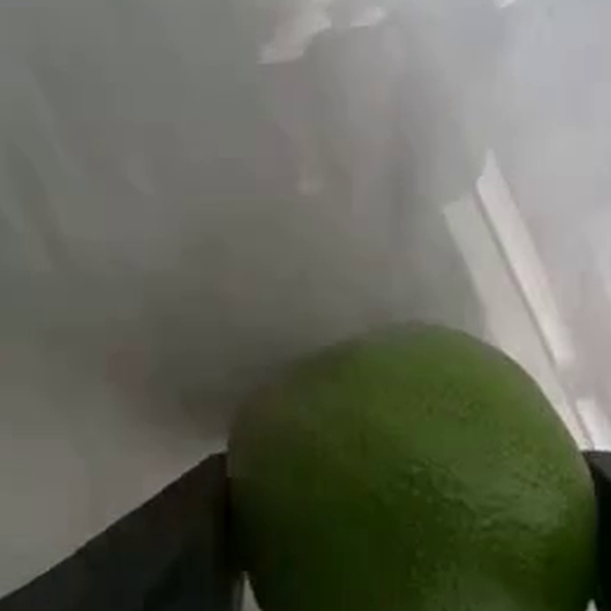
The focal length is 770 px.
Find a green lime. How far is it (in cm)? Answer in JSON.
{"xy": [417, 508], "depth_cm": 8.2}
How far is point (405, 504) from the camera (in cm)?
8.2
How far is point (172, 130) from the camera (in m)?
0.093
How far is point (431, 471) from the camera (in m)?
0.083
